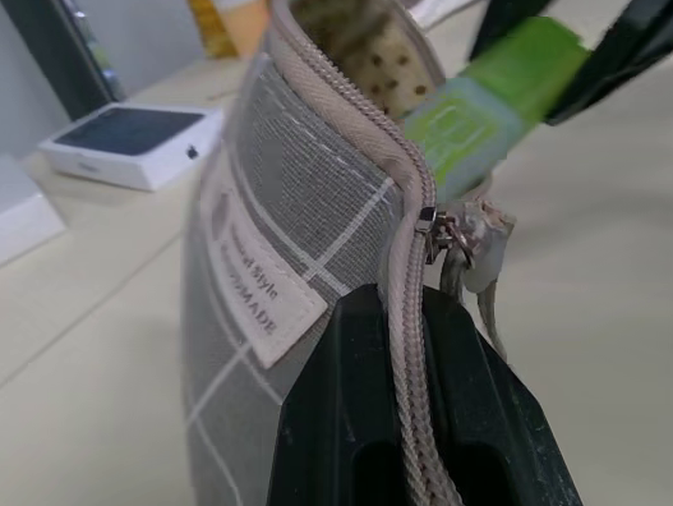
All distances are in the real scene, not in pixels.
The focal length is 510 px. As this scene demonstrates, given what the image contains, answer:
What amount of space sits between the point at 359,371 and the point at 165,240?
0.292 meters

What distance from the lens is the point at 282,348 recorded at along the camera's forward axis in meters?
0.116

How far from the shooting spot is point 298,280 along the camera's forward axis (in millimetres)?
115

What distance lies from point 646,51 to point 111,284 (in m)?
0.286

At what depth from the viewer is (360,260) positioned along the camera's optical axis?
102mm

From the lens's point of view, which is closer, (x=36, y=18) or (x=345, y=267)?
(x=345, y=267)

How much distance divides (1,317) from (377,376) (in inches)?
12.44

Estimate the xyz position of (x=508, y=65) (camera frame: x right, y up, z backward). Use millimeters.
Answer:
(49, 54, -143)

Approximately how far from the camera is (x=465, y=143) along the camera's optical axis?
0.130m

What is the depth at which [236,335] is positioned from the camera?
0.131 metres

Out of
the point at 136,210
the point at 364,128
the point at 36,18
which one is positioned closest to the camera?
the point at 364,128

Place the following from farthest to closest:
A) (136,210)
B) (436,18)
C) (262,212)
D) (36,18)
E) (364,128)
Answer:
(36,18) > (436,18) > (136,210) > (262,212) > (364,128)

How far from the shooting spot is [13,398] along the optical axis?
0.791 feet

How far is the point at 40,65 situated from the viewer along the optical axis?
0.813 meters

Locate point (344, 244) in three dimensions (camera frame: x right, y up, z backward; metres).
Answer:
(0.002, 0.002, -0.105)

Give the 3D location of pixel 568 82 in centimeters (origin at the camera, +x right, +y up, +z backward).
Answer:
(6.8, 5.0, -14.5)

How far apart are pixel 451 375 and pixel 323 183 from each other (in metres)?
0.056

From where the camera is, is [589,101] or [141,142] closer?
[589,101]

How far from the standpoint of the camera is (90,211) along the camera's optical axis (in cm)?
39.5

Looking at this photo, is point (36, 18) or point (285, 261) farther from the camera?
point (36, 18)

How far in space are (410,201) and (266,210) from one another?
0.147ft

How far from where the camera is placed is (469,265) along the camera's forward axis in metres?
0.095

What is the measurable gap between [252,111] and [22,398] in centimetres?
20.2
